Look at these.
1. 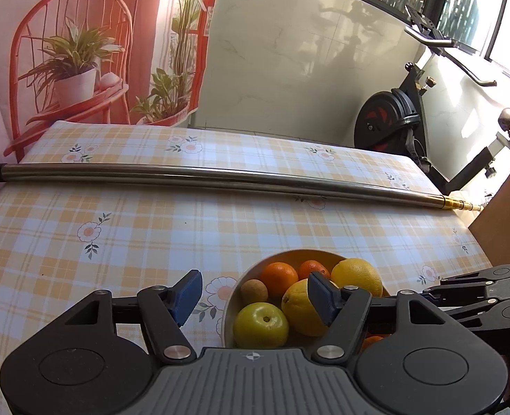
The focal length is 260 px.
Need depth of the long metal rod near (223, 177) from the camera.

Around 35.5 centimetres.

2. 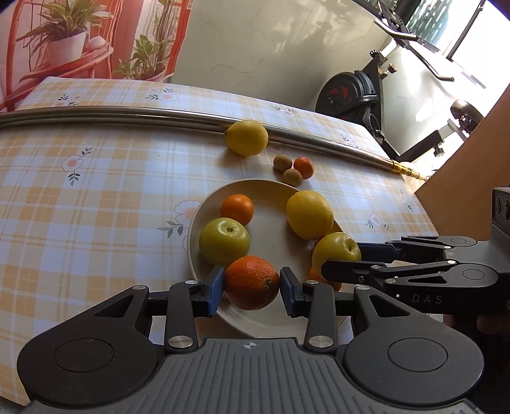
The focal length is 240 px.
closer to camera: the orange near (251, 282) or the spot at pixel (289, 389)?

The spot at pixel (289, 389).

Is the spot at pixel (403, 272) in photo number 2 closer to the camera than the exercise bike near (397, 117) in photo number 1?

Yes.

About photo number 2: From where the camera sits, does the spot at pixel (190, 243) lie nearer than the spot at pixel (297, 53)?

Yes.

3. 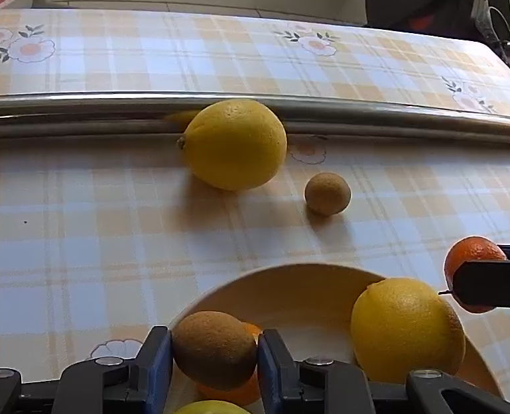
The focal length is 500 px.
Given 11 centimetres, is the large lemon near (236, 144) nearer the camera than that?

No.

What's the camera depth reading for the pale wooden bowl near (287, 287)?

Around 24.9 centimetres.

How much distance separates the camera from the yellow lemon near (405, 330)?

Around 21.7 centimetres.

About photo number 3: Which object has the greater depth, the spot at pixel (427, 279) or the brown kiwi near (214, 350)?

The spot at pixel (427, 279).

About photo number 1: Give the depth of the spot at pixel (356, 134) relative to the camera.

Around 144.6 centimetres.

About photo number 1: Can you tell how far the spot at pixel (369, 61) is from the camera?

Around 130.1 centimetres.

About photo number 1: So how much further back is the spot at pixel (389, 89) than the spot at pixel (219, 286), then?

Around 117.8 centimetres.

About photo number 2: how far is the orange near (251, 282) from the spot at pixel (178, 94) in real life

Around 42.1 centimetres.

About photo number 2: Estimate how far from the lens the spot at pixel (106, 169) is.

Around 25.6 centimetres.

